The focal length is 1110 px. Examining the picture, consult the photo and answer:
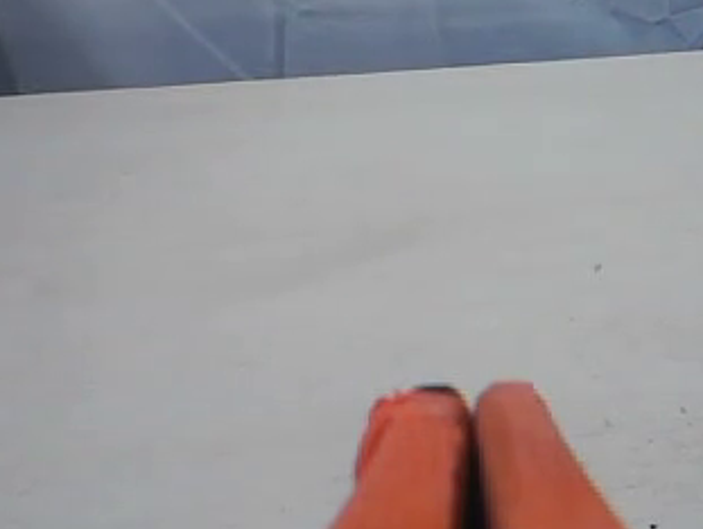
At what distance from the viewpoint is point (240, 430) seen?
42.7 centimetres

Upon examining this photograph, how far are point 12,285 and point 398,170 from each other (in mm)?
194

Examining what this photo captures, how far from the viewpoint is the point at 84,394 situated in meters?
0.458

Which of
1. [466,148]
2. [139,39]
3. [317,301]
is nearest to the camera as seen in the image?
[317,301]

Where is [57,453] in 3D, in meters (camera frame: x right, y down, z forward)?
(-0.107, 0.068, 0.431)

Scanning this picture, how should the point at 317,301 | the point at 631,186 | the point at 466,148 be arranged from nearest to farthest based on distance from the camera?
the point at 317,301
the point at 631,186
the point at 466,148

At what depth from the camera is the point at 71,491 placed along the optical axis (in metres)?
0.413

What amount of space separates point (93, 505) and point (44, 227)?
20.5 centimetres

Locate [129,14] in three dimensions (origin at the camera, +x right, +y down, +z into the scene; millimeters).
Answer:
(-145, -165, 741)

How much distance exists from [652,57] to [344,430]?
1.181ft

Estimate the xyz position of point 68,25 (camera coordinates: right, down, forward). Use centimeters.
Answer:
(-18.6, -15.8, 74.9)

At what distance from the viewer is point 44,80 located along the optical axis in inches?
30.50

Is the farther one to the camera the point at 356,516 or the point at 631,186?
the point at 631,186

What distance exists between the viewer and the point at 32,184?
0.614 m

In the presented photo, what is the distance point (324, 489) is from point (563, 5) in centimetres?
42.7

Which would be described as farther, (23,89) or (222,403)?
(23,89)

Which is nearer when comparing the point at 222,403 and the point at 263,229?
the point at 222,403

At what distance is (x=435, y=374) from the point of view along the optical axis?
44.0cm

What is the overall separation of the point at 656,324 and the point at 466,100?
0.776ft

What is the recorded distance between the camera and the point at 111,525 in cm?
39.6

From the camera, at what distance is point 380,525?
89 mm

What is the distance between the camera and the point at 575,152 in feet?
1.883

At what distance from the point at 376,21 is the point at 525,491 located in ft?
2.163
